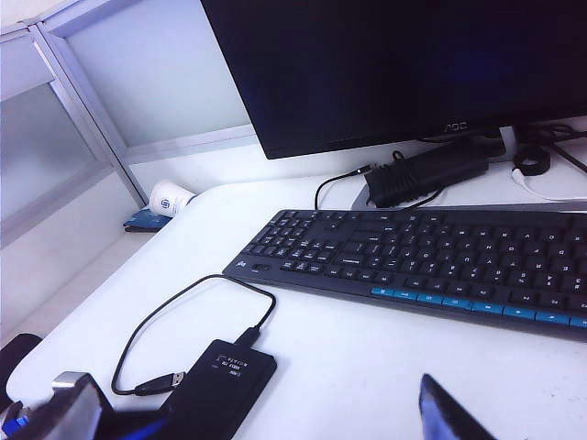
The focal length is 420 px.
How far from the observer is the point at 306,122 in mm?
552

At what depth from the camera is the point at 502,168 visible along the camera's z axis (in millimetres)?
529

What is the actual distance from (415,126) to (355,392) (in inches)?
11.93

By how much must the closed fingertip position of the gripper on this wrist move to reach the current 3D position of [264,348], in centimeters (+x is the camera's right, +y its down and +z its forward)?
(-2.5, 9.1, 31.6)

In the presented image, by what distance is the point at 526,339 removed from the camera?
0.321 metres

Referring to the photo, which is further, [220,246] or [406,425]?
[220,246]

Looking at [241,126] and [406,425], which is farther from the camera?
[241,126]

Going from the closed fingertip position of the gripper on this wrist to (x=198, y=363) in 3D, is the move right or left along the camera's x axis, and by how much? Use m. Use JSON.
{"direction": "left", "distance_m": 0.089}

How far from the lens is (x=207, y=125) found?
77.9cm

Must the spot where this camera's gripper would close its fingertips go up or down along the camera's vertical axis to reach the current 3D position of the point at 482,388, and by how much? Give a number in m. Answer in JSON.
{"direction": "down", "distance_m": 0.085}

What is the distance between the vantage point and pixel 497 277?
1.163 ft

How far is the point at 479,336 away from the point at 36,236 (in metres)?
0.773

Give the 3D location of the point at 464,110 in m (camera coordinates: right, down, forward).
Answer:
(0.178, -0.116, 0.450)

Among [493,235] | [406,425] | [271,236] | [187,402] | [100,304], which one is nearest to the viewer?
[406,425]

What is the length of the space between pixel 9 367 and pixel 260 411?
447mm

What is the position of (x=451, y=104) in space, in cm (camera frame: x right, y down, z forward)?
(16.5, -12.4, 45.2)

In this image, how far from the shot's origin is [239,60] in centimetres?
54.2

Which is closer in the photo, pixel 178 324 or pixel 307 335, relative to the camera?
pixel 307 335

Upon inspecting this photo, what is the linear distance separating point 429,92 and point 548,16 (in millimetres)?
124

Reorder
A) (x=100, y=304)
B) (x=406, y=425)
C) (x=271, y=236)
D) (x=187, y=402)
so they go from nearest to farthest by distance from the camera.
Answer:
(x=406, y=425) < (x=187, y=402) < (x=271, y=236) < (x=100, y=304)

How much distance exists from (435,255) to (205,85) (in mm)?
513

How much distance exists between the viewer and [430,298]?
0.365 meters

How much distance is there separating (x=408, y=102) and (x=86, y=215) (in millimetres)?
695

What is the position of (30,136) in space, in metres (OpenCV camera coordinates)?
(-0.507, -0.157, 0.793)

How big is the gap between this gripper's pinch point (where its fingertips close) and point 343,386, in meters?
0.273

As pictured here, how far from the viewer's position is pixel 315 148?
22.46 inches

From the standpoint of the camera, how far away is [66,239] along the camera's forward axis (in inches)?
32.51
